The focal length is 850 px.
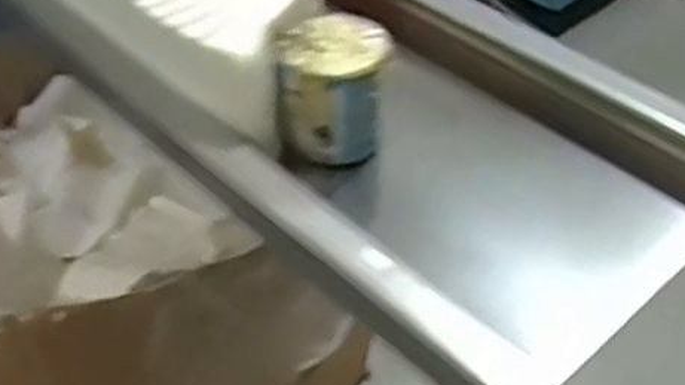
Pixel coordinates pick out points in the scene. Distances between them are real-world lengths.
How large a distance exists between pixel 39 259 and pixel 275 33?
0.582m

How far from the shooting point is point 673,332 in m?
1.454

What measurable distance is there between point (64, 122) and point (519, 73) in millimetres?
674

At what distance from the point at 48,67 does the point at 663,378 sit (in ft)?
3.712

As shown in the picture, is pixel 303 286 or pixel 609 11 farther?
pixel 609 11

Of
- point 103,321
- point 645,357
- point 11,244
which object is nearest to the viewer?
point 103,321

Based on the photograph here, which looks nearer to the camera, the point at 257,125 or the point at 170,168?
the point at 257,125

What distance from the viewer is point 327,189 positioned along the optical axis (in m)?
0.709

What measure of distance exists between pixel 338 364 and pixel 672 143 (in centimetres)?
82.4

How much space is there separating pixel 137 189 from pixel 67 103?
0.513 feet

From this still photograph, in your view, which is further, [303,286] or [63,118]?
[63,118]

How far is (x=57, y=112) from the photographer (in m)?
1.171

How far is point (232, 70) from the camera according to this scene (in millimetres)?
641

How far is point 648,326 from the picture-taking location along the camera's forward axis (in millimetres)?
1457

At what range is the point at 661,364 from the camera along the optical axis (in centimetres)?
145.8

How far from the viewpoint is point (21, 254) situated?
107.8 centimetres

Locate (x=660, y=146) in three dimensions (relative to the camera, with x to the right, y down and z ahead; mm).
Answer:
(255, -37, 685)

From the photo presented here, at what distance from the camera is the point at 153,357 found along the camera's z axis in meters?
0.931

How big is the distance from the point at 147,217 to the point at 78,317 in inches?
8.61

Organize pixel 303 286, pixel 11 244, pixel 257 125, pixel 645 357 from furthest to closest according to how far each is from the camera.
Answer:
pixel 645 357
pixel 11 244
pixel 303 286
pixel 257 125

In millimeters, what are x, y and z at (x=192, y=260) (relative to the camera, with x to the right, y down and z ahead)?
(-171, 78, 974)

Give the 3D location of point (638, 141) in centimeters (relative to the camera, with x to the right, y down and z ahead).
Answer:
(24.1, -4.1, 69.6)

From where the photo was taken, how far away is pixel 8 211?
1061mm
